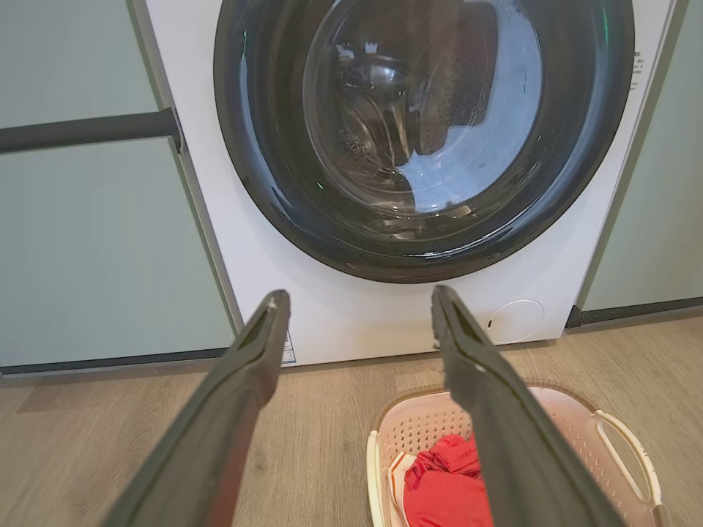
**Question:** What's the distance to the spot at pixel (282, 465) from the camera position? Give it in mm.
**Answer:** About 573 millimeters.

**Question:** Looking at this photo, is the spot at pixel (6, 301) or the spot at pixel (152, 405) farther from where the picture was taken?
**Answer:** The spot at pixel (152, 405).

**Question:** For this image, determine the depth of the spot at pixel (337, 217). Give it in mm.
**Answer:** About 499 millimeters.

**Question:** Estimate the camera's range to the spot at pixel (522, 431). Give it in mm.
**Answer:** About 61 millimeters.

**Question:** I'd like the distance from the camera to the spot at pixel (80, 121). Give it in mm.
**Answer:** About 427 millimeters.

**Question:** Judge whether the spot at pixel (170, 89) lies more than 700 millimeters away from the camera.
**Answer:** No.

